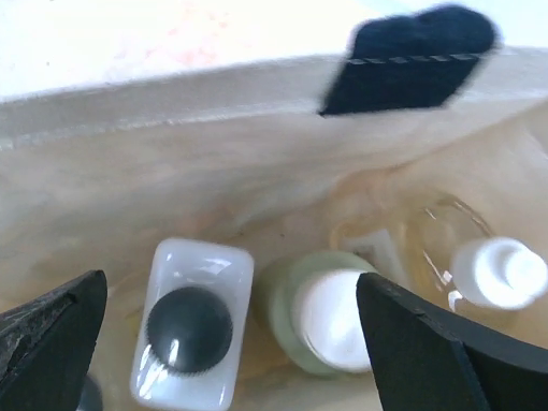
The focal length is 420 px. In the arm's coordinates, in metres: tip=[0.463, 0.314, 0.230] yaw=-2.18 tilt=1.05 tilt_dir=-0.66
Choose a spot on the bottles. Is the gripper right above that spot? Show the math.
Bottles: pixel (191, 326)
Where the gripper would land: (226, 281)
Gap right in the picture ≈ -0.014 m
Gap up in the picture ≈ -0.018 m
Picture right, in the arm's axes = (cos(yaw), sin(yaw)) = (cos(-2.18), sin(-2.18)) = (-0.572, -0.820)
Picture up, in the arm's axes = (-sin(yaw), cos(yaw)) = (0.820, -0.572)
Move = gap right * picture right + gap up * picture up = -0.014 * (-0.572, -0.820) + (-0.018) * (0.820, -0.572) = (-0.007, 0.022) m
New position = tip + move = (0.463, 0.314) + (-0.007, 0.022) = (0.456, 0.336) m
Distance to move = sqrt((-0.007)^2 + 0.022^2) = 0.023 m
Lined up (within 0.02 m)? 0.023 >= 0.02, so no
